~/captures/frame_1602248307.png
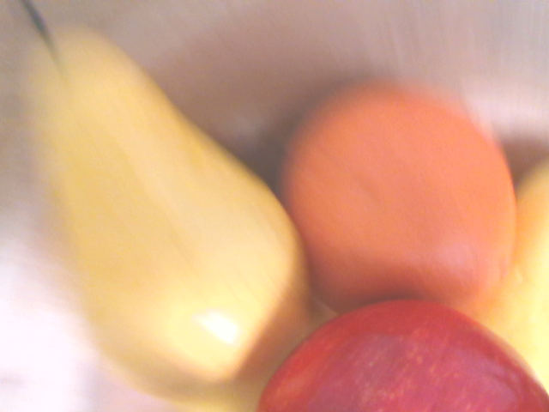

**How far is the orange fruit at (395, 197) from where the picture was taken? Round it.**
roughly 15 centimetres

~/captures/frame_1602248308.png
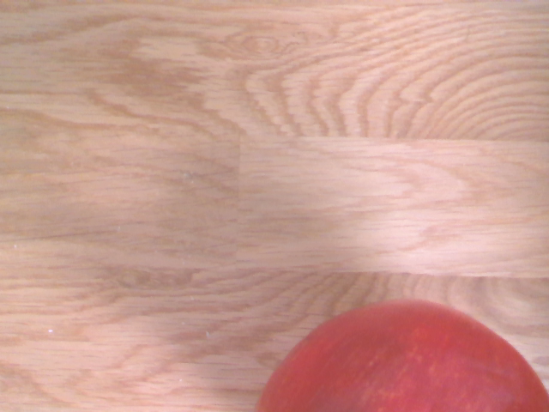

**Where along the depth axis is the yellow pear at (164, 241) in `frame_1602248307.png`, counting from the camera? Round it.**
roughly 14 centimetres

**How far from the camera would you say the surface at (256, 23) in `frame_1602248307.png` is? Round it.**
roughly 17 centimetres

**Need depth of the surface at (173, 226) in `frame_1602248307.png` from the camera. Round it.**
roughly 14 centimetres

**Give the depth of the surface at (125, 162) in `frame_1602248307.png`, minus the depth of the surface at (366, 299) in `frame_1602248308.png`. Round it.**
-8 centimetres

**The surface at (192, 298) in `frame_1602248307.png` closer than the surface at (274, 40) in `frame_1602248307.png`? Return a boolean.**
true

